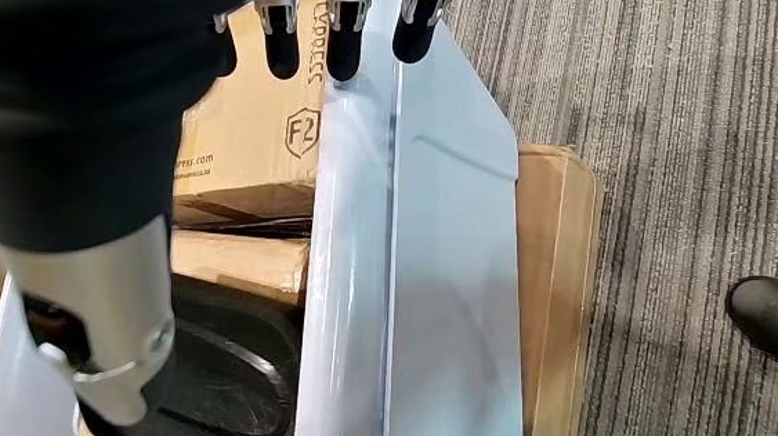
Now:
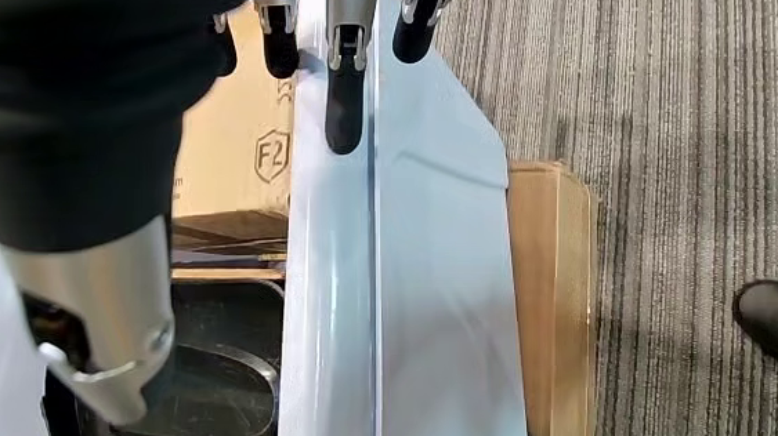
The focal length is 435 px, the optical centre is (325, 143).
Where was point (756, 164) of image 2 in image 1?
[763, 163]
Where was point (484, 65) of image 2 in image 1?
[503, 50]
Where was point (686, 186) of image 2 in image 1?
[692, 181]
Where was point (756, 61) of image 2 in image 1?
[774, 61]
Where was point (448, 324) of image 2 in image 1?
[449, 284]
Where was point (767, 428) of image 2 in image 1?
[748, 416]
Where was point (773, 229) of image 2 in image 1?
[773, 227]
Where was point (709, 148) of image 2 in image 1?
[719, 145]
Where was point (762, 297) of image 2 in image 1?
[755, 291]
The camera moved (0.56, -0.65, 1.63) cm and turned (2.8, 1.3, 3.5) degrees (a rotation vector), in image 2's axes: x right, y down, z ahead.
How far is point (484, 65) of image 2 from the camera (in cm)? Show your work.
In image 1: (503, 50)
Lens distortion: small
Without the rotation = (503, 50) rotated by (-2.8, -1.3, -3.5) degrees = (485, 63)
Disparity in y = 63 − 65 = -2 px, too small to triangulate
Depth by eye ≈ 70.5 cm
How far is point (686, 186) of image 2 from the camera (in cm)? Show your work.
In image 1: (692, 181)
Lens distortion: small
Without the rotation = (692, 181) rotated by (-2.8, -1.3, -3.5) degrees = (679, 180)
Disparity in x = 679 − 686 = -7 px, too small to triangulate
Depth by eye ≈ 51.0 cm
